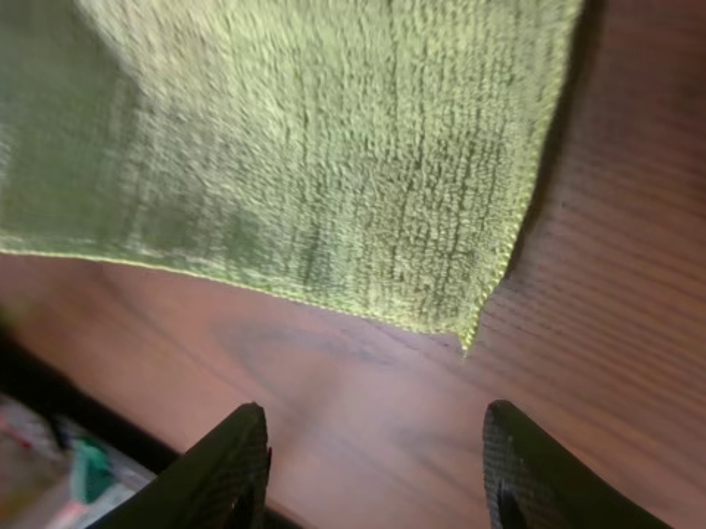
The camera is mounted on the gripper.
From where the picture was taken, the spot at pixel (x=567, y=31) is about 10.5 centimeters away.
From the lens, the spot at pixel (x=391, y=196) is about 14.3 centimeters away.
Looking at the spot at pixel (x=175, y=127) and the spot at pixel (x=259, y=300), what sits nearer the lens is the spot at pixel (x=175, y=127).
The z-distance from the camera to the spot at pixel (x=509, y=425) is 8.0 centimeters.
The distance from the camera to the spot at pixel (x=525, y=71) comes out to 11.3 centimeters.
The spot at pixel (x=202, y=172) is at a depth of 17.3 centimeters.
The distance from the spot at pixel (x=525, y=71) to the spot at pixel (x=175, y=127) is 12.1 centimeters.
